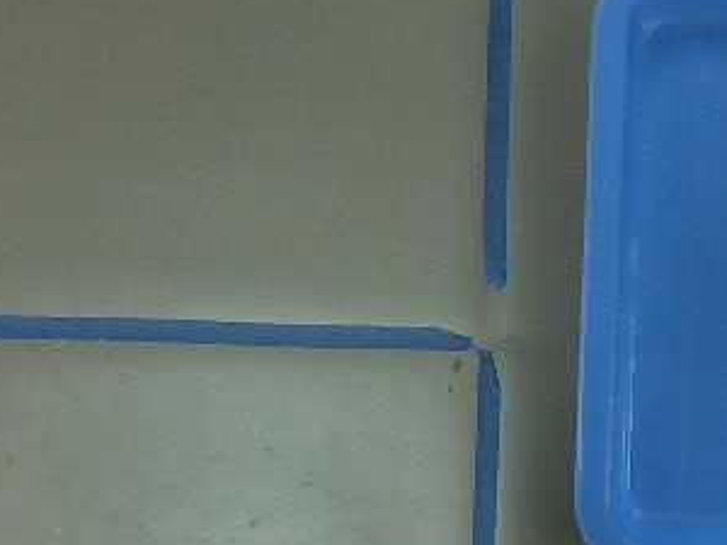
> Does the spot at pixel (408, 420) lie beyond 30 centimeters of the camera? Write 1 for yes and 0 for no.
1
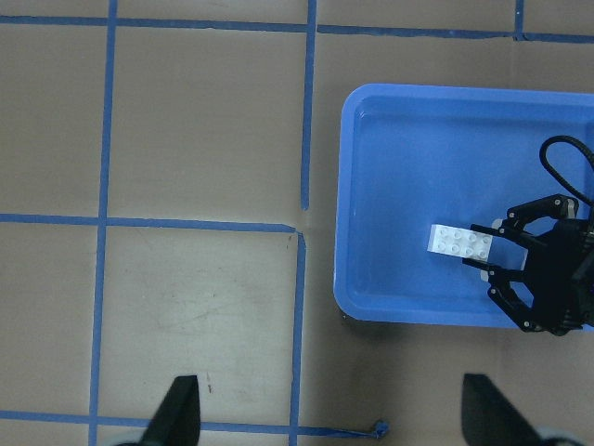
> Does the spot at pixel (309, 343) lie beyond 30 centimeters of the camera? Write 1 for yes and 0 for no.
1
